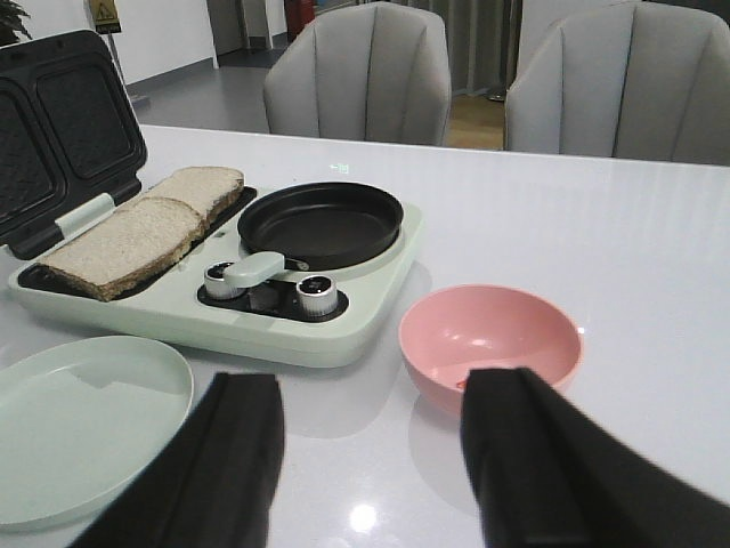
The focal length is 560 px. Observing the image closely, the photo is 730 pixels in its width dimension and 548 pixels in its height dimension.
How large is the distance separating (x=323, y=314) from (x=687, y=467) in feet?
0.896

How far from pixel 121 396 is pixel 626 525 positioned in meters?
0.457

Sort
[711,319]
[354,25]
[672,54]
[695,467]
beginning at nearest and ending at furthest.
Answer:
[695,467] → [711,319] → [672,54] → [354,25]

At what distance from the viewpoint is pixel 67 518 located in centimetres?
35.2

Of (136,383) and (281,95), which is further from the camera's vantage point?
(281,95)

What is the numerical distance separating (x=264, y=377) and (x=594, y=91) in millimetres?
1292

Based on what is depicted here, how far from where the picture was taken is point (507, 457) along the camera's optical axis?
0.088 metres

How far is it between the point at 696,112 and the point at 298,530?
1.159 meters

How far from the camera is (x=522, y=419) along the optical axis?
0.096 m

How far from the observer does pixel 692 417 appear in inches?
16.08

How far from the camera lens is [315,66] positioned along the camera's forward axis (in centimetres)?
140.6

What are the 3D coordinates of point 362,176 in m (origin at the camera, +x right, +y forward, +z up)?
(-0.011, 0.842, 0.129)

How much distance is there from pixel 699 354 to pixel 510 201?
32.9 centimetres

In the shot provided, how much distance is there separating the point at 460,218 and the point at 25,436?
50.4 centimetres

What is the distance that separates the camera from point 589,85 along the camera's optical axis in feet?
4.017

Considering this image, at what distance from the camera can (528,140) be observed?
1.221 meters

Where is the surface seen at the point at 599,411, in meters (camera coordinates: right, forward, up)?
(0.171, 0.418, -0.111)

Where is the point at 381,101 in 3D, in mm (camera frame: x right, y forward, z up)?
(30, 1391, 399)

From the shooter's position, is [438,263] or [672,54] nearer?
[438,263]

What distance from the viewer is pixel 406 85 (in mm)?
1332

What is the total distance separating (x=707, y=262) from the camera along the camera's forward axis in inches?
23.12

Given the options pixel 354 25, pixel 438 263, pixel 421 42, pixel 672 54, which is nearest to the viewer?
pixel 438 263

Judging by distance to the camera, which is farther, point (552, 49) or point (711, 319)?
point (552, 49)
